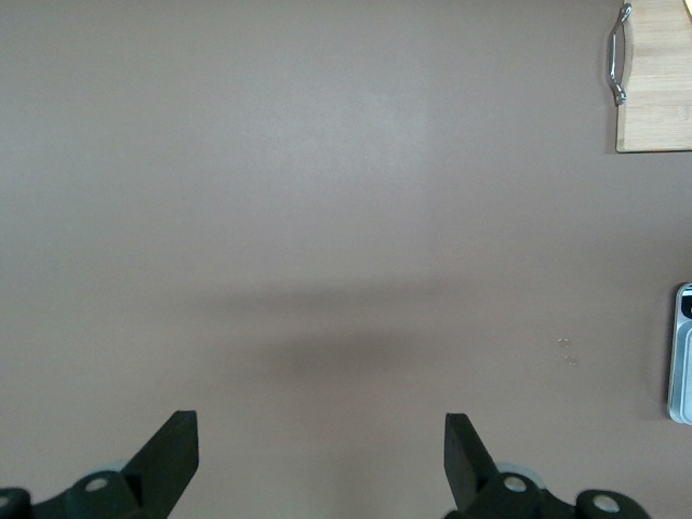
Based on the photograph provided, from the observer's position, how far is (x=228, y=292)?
566 millimetres

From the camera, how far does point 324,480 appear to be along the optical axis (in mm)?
611

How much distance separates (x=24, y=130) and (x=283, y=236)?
13.93 inches

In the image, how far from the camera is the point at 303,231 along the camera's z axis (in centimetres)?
55.5

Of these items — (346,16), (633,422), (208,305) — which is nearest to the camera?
(346,16)

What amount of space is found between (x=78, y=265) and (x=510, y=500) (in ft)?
2.00

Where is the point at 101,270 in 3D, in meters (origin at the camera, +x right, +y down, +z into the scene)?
(-0.333, 0.009, 0.558)

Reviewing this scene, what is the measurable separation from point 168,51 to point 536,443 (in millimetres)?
733

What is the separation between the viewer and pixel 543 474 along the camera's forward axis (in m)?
0.62

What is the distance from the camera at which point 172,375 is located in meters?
0.58

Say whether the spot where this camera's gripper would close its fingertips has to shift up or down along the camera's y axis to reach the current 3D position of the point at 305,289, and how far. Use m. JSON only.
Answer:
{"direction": "up", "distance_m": 0.029}

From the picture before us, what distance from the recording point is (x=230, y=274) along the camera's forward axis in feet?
1.84

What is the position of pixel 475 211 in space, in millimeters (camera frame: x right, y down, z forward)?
(167, -70, 556)

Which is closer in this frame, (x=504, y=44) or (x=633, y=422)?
(x=504, y=44)

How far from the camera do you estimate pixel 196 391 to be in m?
0.59

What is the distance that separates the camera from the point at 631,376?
1.957 feet

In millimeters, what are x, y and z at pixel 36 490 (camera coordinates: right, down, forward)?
(-454, 328, 604)

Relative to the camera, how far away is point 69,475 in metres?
0.60

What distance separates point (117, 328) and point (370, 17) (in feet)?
1.72

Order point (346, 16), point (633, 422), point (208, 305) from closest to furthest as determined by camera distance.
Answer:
point (346, 16) < point (208, 305) < point (633, 422)

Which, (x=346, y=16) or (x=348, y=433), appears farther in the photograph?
(x=348, y=433)

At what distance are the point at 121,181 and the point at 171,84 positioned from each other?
0.14 metres

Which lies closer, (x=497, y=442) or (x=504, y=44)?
(x=504, y=44)

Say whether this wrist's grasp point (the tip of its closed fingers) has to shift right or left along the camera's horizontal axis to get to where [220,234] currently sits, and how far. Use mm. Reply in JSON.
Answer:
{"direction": "left", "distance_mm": 161}

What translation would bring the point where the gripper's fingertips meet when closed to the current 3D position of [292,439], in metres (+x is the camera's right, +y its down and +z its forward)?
(-0.072, 0.190, 0.436)

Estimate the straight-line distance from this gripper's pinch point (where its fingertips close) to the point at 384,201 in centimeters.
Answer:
41.7

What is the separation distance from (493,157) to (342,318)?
293mm
